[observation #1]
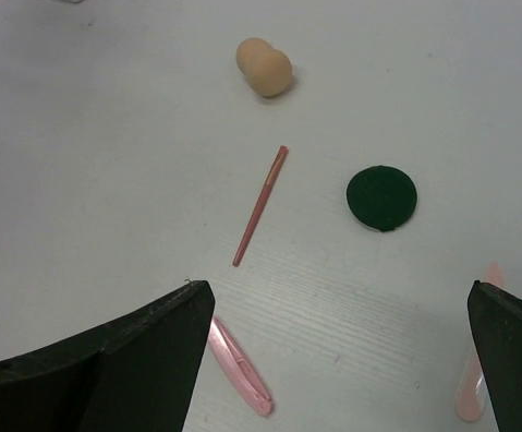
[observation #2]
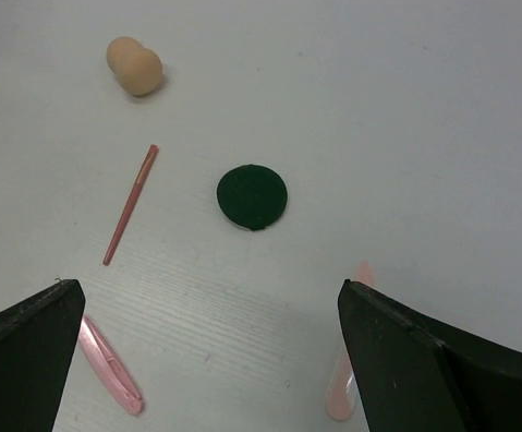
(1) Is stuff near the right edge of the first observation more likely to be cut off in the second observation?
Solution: No
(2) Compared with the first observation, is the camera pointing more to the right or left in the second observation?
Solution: Right
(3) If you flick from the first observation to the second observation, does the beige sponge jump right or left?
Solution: Left
